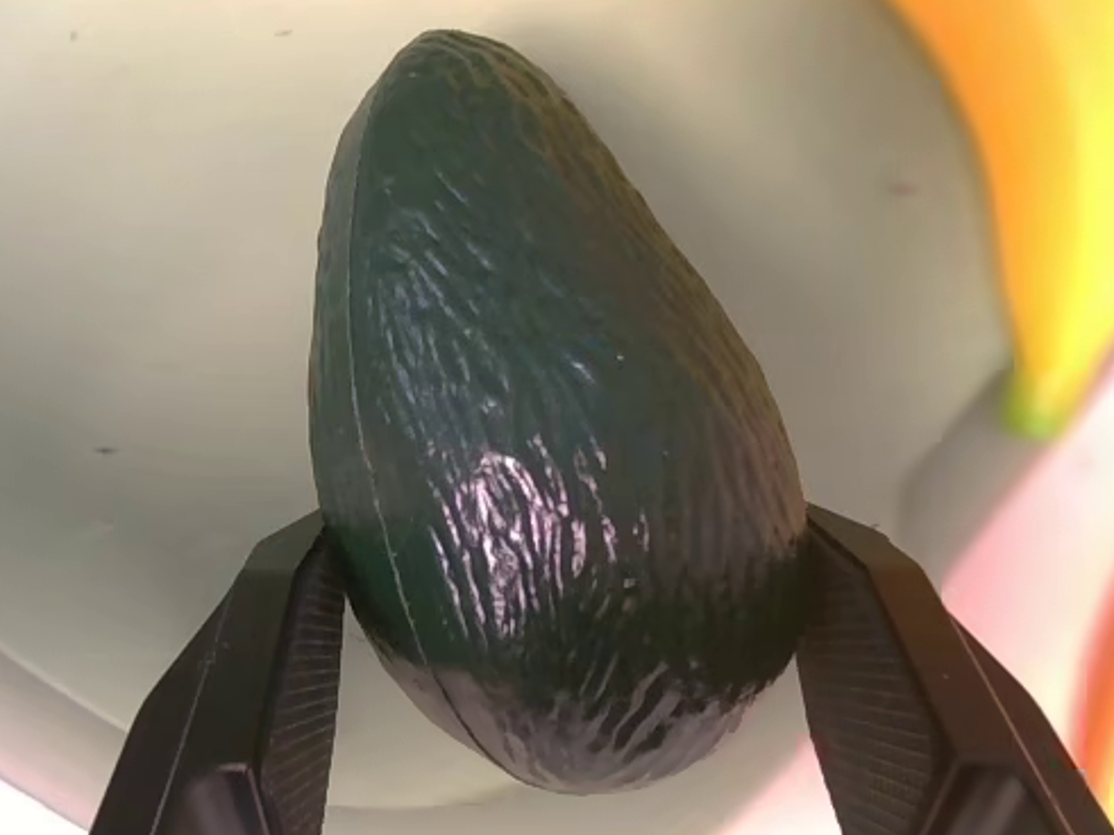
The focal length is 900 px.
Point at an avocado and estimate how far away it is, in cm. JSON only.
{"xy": [559, 488], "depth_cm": 10.0}
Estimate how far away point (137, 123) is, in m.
0.132
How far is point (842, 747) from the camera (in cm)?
11.2
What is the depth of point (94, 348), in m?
0.140
